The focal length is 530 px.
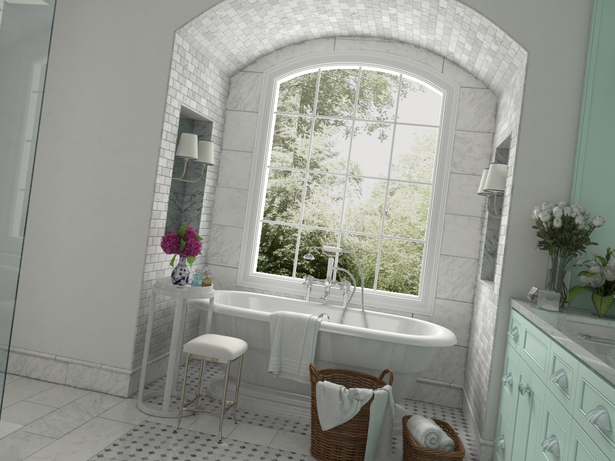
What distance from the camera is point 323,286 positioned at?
4.89m

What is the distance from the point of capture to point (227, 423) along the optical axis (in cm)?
370

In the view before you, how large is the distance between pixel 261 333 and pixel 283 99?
7091 millimetres

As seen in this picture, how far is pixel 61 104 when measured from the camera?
413cm

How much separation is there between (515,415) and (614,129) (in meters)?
1.84

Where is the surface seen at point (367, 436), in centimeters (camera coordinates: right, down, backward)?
(37, 142, -332)

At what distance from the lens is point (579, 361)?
6.65 ft

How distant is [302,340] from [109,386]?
4.95 feet

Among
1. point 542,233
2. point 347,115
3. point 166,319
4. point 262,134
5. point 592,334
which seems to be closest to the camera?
point 592,334

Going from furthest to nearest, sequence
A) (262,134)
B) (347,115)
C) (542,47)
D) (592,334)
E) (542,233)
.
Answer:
1. (347,115)
2. (262,134)
3. (542,47)
4. (542,233)
5. (592,334)

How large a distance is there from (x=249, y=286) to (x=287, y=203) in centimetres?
528

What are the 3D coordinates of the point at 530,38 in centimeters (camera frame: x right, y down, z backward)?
(146, -111, -348)

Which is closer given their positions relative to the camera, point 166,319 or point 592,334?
point 592,334

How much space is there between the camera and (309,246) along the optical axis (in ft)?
33.2

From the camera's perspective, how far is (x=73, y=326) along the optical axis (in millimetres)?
4037

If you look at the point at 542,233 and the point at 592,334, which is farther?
the point at 542,233

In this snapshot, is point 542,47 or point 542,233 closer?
point 542,233

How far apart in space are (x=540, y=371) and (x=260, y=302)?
266 centimetres

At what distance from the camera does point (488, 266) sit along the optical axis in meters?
4.36

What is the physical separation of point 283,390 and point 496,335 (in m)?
1.63

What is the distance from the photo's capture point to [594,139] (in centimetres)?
333

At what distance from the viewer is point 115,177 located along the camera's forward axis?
158 inches

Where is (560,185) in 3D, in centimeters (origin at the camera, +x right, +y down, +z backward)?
(162, -14, -341)
